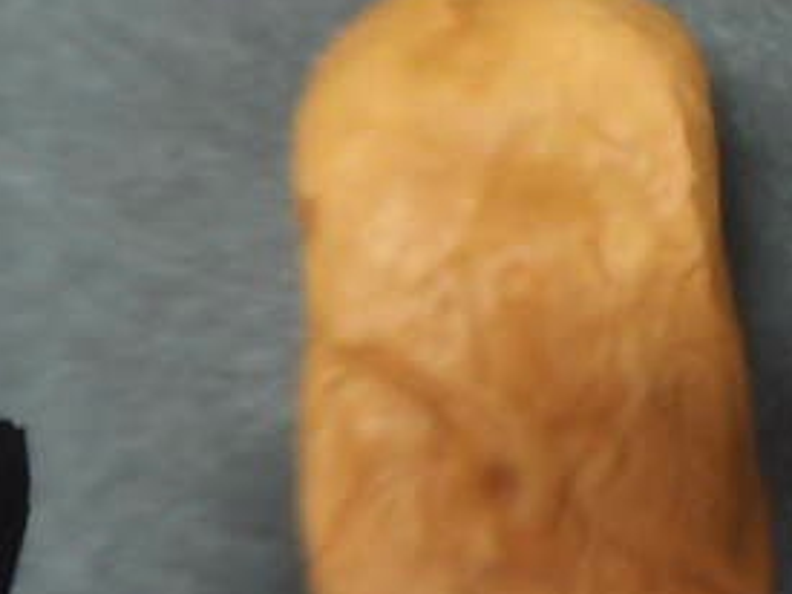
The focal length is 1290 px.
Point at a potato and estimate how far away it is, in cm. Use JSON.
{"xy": [522, 370], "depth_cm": 12.5}
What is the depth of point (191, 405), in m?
0.171
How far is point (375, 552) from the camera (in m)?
0.125
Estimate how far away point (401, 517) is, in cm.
12.4
